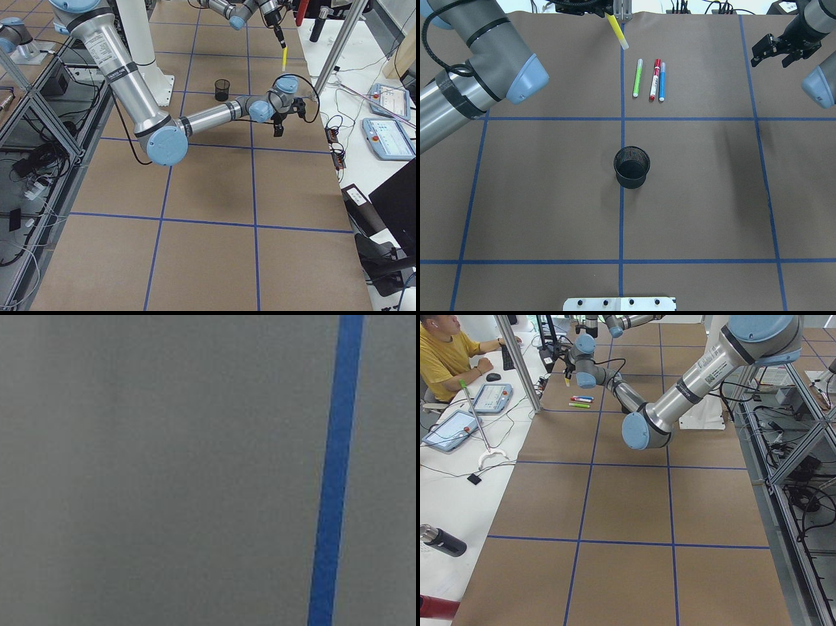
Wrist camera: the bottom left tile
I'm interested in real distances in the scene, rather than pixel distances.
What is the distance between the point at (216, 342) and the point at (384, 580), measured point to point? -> 4.9 inches
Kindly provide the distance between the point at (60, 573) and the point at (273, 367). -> 5.3 inches
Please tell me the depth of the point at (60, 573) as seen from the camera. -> 12.2 inches
